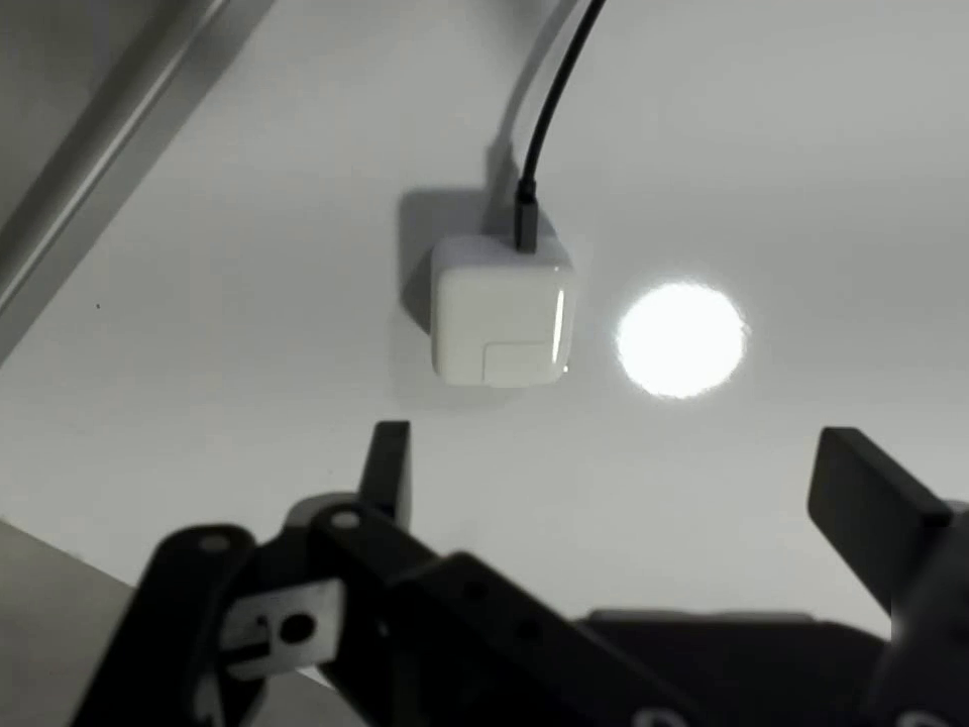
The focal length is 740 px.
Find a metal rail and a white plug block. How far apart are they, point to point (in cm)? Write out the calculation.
Metal rail: at (68, 214), depth ~ 24.3 cm
White plug block: at (502, 313), depth ~ 23.7 cm
Gap across the image ~ 14.6 cm
Depth gap = 24.3 - 23.7 = 0.6 cm
Distance = sqrt(gap across the image**2 + depth gap**2) = sqrt(14.6**2 + 0.6**2) = 14.6 cm
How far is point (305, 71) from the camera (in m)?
0.225
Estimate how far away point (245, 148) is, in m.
0.236
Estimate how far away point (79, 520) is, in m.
0.306
